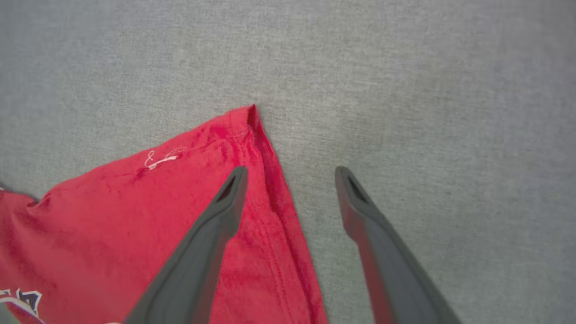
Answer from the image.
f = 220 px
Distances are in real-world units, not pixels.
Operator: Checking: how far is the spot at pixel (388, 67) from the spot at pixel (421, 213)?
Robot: Roughly 98 mm.
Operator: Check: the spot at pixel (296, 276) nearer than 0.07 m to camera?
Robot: No.
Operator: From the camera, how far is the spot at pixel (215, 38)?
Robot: Roughly 168 mm.
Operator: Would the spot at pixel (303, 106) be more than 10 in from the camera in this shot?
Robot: No.
